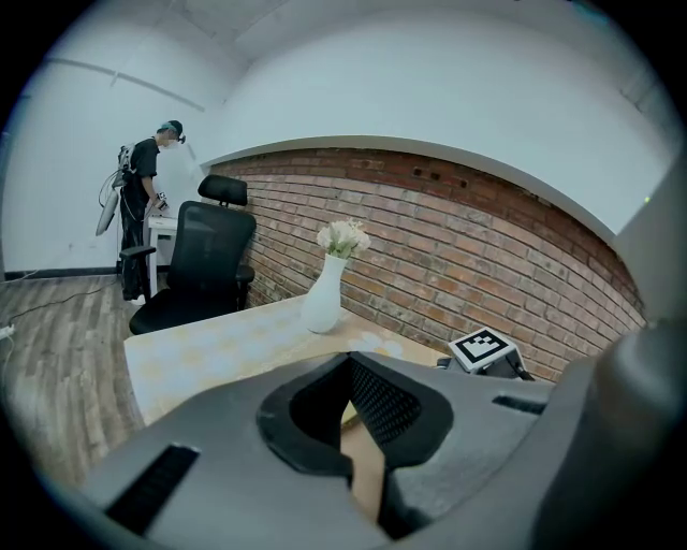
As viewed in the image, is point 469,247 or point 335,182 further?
point 335,182

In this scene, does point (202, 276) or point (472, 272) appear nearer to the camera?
point (472, 272)

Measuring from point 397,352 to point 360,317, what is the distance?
0.197 meters

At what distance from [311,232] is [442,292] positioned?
0.669 meters

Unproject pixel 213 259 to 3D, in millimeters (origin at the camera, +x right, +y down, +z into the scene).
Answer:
(-828, -89, 851)

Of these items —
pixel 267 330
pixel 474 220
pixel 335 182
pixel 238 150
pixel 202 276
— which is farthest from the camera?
pixel 238 150

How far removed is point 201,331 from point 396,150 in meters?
0.878

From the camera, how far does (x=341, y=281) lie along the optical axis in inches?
29.66

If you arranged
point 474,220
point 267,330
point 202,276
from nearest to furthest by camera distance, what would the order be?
point 267,330, point 474,220, point 202,276

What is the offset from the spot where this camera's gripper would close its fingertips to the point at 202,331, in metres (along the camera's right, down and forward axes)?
(-0.302, 0.066, 0.150)

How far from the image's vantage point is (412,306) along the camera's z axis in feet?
2.051

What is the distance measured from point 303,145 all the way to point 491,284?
110.3 centimetres

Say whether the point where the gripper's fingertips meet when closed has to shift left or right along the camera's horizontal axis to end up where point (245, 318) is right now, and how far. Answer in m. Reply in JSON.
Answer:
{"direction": "left", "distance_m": 0.258}

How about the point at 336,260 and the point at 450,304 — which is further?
the point at 450,304

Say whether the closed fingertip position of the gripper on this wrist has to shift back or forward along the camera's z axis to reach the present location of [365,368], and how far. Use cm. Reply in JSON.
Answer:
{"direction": "back", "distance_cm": 2.4}

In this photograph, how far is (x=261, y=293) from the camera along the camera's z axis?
3.308 feet

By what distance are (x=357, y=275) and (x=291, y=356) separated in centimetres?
47.7

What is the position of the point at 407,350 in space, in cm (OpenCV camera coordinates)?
(18.8, 23.4, 44.7)

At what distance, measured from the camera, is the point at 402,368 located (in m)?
0.081

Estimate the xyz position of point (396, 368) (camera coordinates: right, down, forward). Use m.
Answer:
(0.029, 0.054, 0.081)

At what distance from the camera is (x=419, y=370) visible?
79 mm

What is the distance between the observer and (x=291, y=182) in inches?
34.41

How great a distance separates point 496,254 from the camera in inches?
19.00

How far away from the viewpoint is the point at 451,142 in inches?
15.95

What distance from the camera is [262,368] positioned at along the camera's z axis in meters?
0.246

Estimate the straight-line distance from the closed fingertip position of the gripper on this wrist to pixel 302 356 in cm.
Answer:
25.6

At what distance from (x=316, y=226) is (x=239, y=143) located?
3.303 ft
